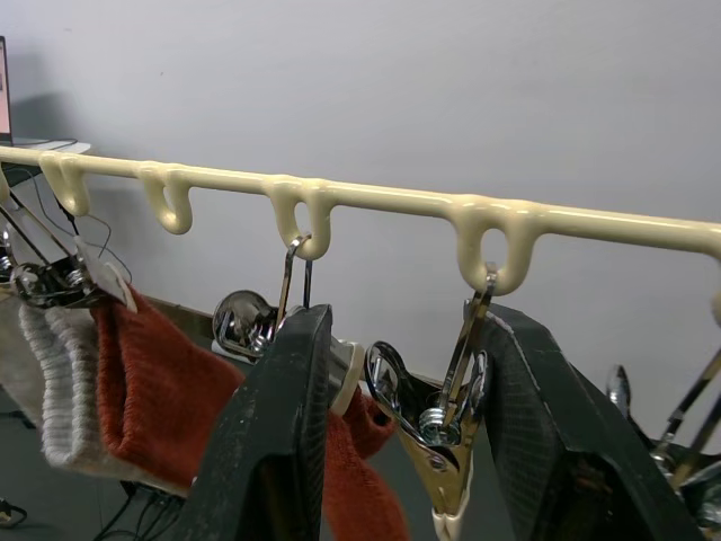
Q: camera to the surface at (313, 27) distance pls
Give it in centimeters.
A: 75.9 cm
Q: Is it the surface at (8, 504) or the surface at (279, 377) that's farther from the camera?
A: The surface at (8, 504)
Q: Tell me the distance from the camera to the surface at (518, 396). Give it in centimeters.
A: 7.4 cm
